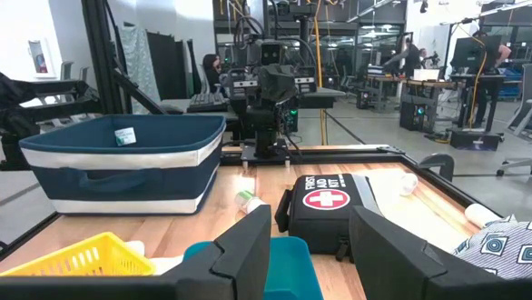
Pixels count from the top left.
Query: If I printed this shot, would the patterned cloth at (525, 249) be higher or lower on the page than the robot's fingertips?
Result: Lower
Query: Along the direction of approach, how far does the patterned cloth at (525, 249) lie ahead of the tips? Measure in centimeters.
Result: Approximately 10.2 cm
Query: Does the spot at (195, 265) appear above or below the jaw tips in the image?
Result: Below
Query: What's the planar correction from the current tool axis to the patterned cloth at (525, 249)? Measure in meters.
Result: Right by 0.181 m and down by 0.090 m
